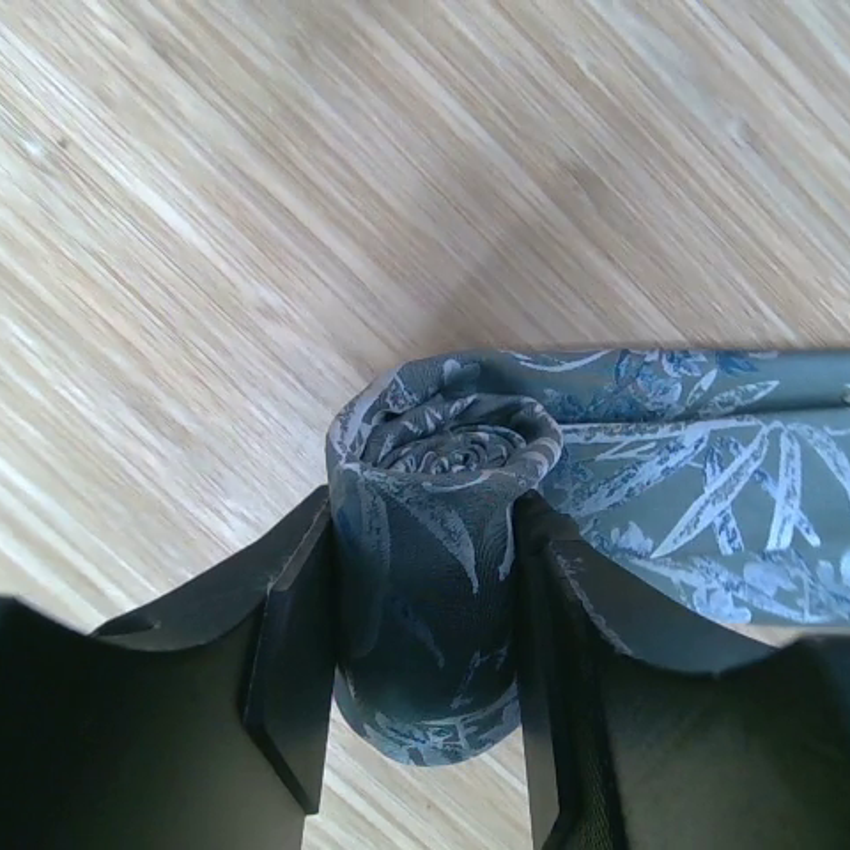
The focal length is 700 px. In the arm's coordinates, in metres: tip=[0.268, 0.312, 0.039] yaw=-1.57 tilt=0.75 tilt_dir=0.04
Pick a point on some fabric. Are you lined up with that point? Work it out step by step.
Fabric: pixel (801, 487)
Where the gripper would land if lowered vertically: (427, 508)
Offset right in the picture ≈ 0.090 m
Offset up in the picture ≈ 0.001 m
Picture right, in the arm's axes = (cos(yaw), sin(yaw)) = (cos(-1.57), sin(-1.57)) = (0.001, -1.000)
Picture up, in the arm's axes = (-sin(yaw), cos(yaw)) = (1.000, 0.001)
Move = offset right · picture right + offset up · picture up = 0.090 · (0.001, -1.000) + 0.001 · (1.000, 0.001) = (0.001, -0.090) m
Target = tip + move = (0.268, 0.312) + (0.001, -0.090) = (0.269, 0.222) m
Distance to move = √(0.001² + (-0.090)²) = 0.090 m
Lined up (within 0.02 m)? 0.090 ≥ 0.02, so no
